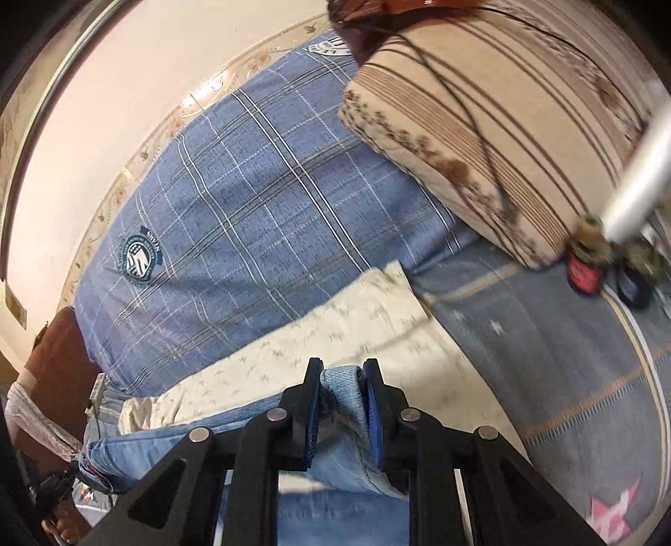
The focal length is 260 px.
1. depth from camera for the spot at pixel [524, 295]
Somewhere near 0.246 metres.
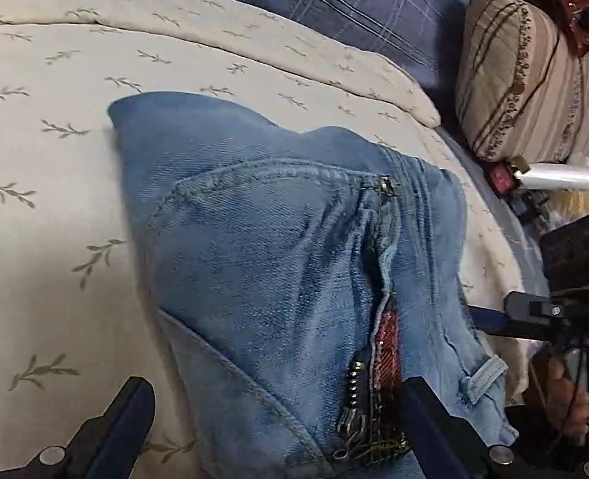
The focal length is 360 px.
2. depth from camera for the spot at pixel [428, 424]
Somewhere near 0.081 metres.
